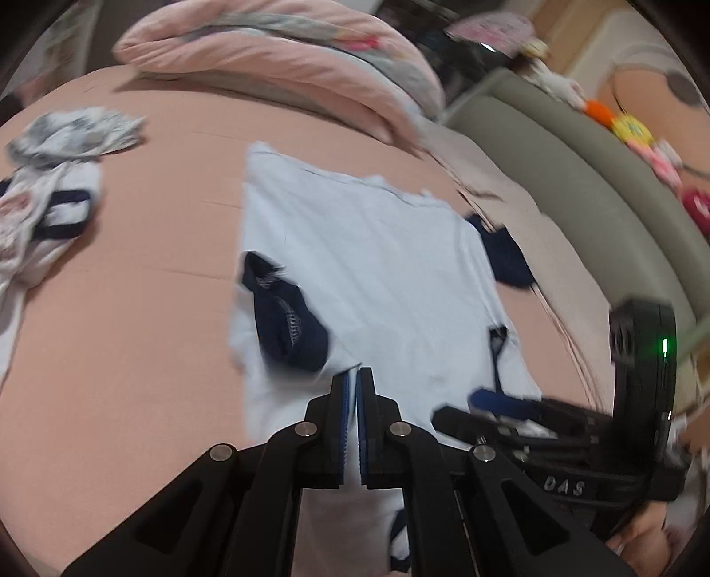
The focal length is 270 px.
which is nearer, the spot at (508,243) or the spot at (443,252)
The spot at (443,252), by the look of it.
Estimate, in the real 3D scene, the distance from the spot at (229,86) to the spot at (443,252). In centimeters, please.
Roughly 69.7 centimeters.
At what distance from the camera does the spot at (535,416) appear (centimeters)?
Approximately 8.8 centimeters.
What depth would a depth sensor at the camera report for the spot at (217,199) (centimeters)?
Its depth is about 25.6 centimeters.
